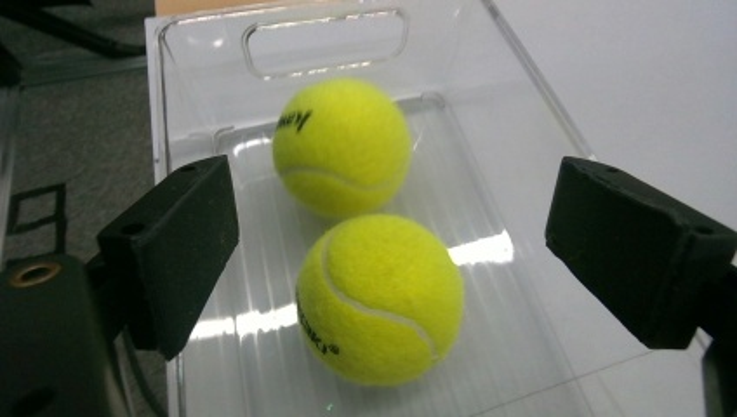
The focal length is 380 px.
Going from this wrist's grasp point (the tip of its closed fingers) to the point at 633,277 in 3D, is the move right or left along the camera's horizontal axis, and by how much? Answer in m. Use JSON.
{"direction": "right", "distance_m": 0.047}

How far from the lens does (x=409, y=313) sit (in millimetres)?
134

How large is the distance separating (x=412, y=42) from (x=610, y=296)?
180 mm

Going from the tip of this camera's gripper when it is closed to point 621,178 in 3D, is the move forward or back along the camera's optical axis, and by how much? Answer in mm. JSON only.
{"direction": "back", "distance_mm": 25}

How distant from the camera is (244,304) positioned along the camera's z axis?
0.185m

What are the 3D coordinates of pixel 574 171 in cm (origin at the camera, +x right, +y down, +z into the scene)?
(4.8, -0.9, 8.8)

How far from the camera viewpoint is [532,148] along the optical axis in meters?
0.222

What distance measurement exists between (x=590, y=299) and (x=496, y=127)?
110 millimetres

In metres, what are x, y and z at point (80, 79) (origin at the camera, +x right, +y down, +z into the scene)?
(-0.858, -0.387, 1.116)

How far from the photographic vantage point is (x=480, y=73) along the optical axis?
20.7 cm

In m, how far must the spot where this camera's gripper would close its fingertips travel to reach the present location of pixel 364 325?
0.054

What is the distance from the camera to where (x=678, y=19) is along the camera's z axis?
0.312m

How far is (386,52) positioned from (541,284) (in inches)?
6.39

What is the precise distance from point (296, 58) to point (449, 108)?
0.104m

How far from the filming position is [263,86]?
0.711 feet

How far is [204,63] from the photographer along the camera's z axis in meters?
0.191

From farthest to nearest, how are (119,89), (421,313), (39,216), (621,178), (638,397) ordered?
(119,89) > (39,216) > (638,397) > (421,313) > (621,178)

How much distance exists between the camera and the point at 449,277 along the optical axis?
146mm

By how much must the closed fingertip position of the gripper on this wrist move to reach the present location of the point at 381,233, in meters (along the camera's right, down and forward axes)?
(0.000, 0.014, 0.040)

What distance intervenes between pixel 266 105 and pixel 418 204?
0.109 metres

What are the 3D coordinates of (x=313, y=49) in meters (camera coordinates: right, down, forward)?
(-0.036, -0.105, 0.248)

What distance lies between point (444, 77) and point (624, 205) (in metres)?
0.190

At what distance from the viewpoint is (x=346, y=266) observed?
5.49 inches

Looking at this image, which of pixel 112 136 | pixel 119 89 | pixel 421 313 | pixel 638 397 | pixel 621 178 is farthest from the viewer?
pixel 119 89

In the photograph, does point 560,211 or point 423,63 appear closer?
point 560,211

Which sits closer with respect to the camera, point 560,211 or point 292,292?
point 560,211

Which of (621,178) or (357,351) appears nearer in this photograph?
(621,178)
